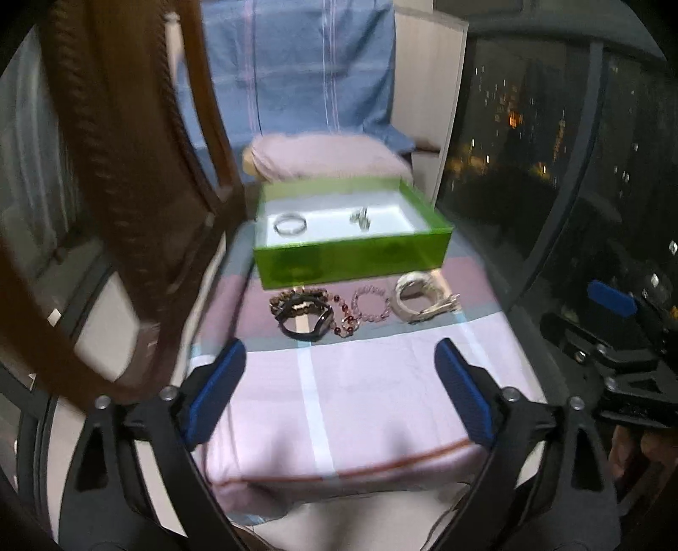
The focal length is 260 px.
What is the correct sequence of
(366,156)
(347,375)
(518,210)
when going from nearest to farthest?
(347,375), (366,156), (518,210)

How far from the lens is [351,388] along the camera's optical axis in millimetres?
250

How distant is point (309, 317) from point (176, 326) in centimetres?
16.3

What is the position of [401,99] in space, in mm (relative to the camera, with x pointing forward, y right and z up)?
(990, 286, 781)

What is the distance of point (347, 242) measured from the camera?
32.4 centimetres

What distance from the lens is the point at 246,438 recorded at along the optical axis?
7.91 inches

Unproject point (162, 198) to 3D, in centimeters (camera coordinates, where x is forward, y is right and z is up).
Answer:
(20.5, -17.2, 6.9)

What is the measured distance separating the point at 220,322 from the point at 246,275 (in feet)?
0.314

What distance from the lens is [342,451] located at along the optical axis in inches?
7.81

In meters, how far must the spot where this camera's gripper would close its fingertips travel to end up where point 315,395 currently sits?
0.148

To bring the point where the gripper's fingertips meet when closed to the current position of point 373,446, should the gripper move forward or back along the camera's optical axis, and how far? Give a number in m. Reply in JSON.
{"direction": "forward", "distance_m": 0.072}

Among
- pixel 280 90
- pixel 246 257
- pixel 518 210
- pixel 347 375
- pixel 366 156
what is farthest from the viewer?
pixel 280 90

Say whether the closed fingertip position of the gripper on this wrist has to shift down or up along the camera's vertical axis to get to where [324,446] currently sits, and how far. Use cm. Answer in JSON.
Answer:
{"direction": "down", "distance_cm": 13.1}

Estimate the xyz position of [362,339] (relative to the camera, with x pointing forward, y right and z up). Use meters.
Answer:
(0.297, 0.027, -0.083)

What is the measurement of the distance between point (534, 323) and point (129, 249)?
41.35 inches

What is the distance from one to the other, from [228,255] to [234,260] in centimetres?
1.8

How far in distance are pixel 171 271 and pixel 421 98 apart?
49.10 inches

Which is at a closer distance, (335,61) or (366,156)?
(366,156)

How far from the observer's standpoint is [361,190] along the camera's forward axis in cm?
50.0

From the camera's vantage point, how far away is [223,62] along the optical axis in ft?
2.398

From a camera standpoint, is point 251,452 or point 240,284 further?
point 240,284

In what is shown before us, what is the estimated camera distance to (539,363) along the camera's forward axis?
0.666m

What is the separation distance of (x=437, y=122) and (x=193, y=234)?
124.7 cm

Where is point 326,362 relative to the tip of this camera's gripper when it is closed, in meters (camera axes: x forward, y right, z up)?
(0.142, -0.014, -0.067)

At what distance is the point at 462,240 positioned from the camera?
1.535 ft

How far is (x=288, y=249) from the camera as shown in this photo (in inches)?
12.34
